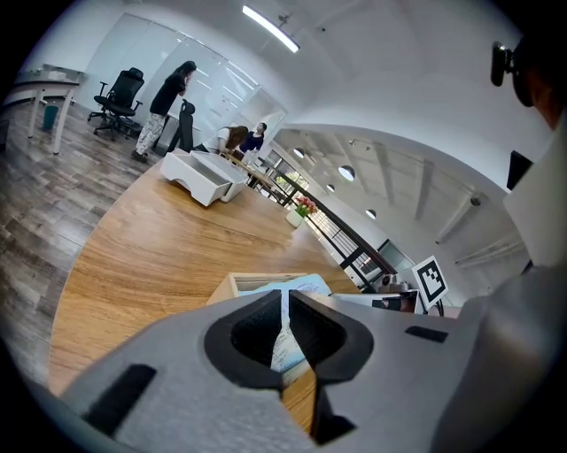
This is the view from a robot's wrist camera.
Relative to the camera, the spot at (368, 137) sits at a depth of 1.50 m.
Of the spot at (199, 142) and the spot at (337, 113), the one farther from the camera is the spot at (199, 142).
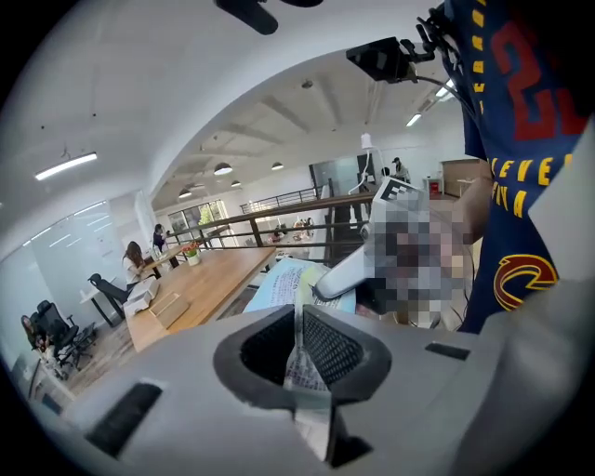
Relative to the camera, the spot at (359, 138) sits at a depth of 4.88 m.
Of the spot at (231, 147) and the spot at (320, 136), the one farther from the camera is the spot at (320, 136).
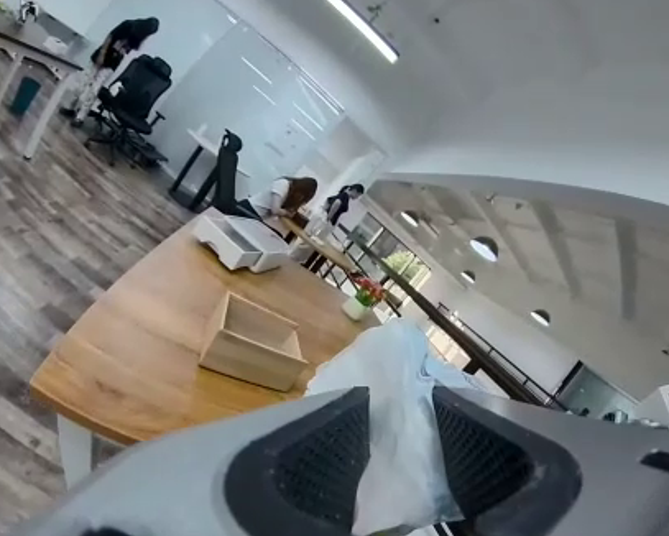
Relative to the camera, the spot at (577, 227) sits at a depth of 2.75 m.
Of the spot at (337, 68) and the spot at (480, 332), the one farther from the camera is the spot at (480, 332).
